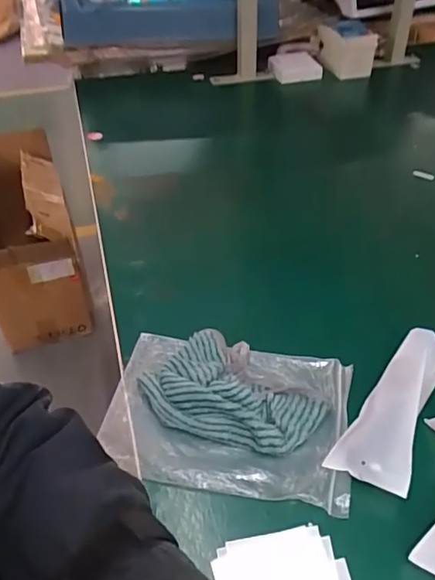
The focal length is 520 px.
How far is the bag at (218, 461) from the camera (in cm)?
44.8
